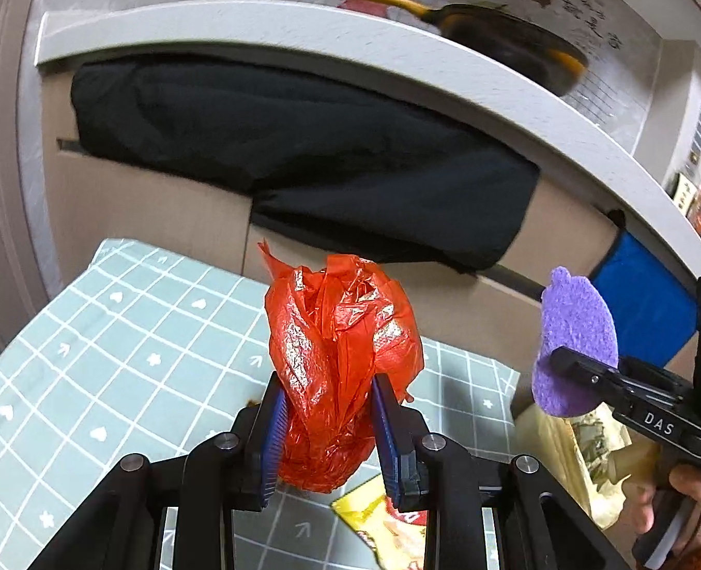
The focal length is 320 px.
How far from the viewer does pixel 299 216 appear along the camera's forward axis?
0.359 m

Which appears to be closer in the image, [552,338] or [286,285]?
[286,285]

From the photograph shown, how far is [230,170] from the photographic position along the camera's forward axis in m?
0.336

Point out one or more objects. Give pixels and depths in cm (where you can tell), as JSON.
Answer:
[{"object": "black cloth", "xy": [302, 155], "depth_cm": 31.0}, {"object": "crumpled red plastic bag", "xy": [340, 346], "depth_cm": 11.7}, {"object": "yellow snack wrapper", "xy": [390, 533], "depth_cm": 19.7}, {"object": "dark pan", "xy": [508, 31]}, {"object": "sponge", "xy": [576, 341], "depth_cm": 18.1}, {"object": "green checked table cloth", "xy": [95, 362], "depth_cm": 22.8}]

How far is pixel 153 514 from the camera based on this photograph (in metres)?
0.050

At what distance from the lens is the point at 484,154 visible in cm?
29.3

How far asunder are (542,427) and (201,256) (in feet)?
1.707

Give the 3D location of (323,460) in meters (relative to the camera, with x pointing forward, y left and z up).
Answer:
(0.106, 0.009, -0.065)

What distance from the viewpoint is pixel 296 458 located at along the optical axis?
10.5 cm

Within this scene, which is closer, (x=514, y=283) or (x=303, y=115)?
(x=303, y=115)

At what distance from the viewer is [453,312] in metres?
0.410

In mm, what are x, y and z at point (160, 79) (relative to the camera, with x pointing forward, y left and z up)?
(279, 227, 257)

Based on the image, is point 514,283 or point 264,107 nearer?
point 264,107

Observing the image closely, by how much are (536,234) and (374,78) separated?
0.837 feet

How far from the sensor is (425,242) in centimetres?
32.5

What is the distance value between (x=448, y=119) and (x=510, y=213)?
0.118m

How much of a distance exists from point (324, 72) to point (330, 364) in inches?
12.07

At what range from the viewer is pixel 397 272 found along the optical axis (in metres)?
0.393
